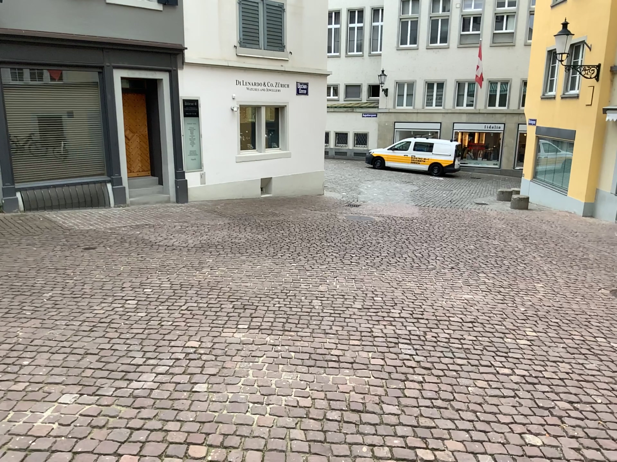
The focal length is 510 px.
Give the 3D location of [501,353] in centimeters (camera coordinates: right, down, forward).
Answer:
(158, 98, 411)

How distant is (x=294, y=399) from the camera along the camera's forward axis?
10.2ft

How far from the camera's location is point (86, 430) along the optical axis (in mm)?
2652

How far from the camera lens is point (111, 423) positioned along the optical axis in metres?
2.73

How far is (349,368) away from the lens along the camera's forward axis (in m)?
3.61

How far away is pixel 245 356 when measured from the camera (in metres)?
3.71

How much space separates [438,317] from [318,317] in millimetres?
1179

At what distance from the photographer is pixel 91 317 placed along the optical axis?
4.56 m

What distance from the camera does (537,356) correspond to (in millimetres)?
4105

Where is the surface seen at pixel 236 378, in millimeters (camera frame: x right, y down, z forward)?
(-438, 957, 3348)

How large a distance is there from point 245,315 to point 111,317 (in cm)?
120

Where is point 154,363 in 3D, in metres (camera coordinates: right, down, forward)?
(-1.02, 0.91, 3.53)

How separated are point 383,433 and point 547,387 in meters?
1.44

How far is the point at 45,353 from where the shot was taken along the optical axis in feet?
11.9

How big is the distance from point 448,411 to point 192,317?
2.45 meters

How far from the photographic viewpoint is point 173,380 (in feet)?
10.7

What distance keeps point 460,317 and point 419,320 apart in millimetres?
447
